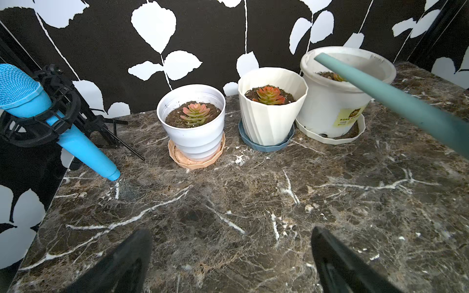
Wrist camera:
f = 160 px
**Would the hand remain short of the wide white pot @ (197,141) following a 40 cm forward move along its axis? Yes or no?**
No

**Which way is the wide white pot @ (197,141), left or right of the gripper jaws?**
Left

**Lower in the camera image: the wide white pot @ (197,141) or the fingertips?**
The fingertips

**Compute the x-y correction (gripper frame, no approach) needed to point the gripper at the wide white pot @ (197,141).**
Left: 5.9 cm; down: 4.8 cm

